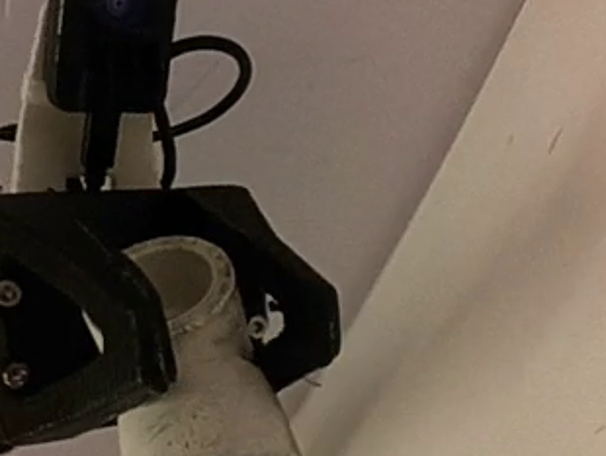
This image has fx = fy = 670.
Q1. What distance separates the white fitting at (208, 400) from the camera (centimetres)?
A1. 12.7

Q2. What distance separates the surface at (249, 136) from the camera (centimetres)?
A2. 64.8

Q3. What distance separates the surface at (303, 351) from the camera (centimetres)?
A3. 14.1

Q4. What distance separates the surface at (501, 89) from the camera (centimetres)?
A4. 66.4

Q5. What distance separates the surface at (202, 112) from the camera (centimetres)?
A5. 62.8

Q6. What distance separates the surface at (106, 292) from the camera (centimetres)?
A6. 12.2

